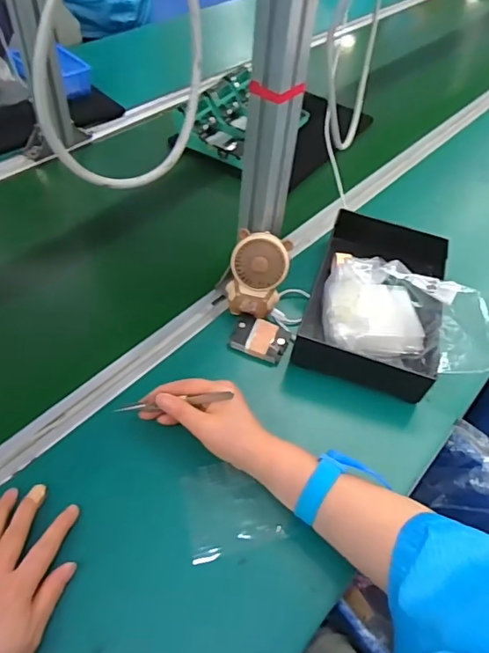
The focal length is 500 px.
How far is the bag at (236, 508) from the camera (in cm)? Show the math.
Endpoints: (190, 545), (289, 515)
Physical size: about 10.3 cm
Size in pixels = sqrt((289 - 190)^2 + (545 - 515)^2) = 103 px
Distance = focal length * physical size / size in pixels = 500 * 10.3 / 103 = 50.0 cm
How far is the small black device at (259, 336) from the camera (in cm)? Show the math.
Endpoints: (234, 328), (285, 351)
Physical size: about 7.1 cm
Size in pixels = sqrt((285 - 234)^2 + (351 - 328)^2) = 56 px
Distance = focal length * physical size / size in pixels = 500 * 7.1 / 56 = 63.4 cm
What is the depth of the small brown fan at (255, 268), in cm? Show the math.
Endpoints: (266, 231), (252, 315)
Physical size: about 10.6 cm
Size in pixels = sqrt((266 - 252)^2 + (315 - 231)^2) = 85 px
Distance = focal length * physical size / size in pixels = 500 * 10.6 / 85 = 62.4 cm
